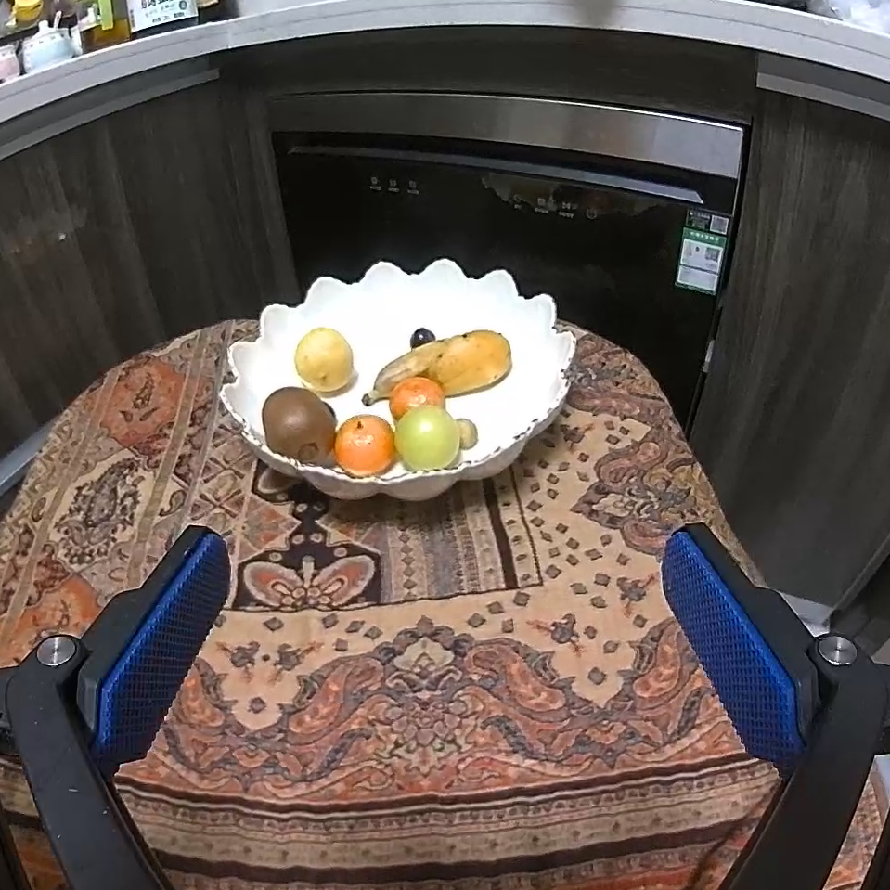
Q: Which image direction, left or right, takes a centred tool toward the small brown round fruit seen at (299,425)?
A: left
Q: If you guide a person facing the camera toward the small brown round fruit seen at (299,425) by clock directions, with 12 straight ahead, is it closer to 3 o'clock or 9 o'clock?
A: 3 o'clock
